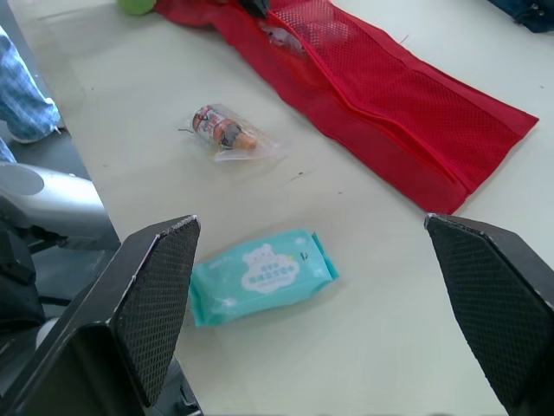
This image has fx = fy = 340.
1. Estimate how far from the lens the wipes at [256, 274] is. I need it in cm. Reply in plain English.
Along the camera's viewing axis, the wipes at [256, 274] is 23.6 centimetres out.
2. If I'm looking through this camera, how far away is the surface at [389, 216] (cm)? Reply in plain English.
The surface at [389, 216] sits 28.7 centimetres from the camera.
3. What's the camera's distance to the surface at [25, 233] (cm)? Reply in plain English.
The distance between the lens and the surface at [25, 233] is 42.8 centimetres.
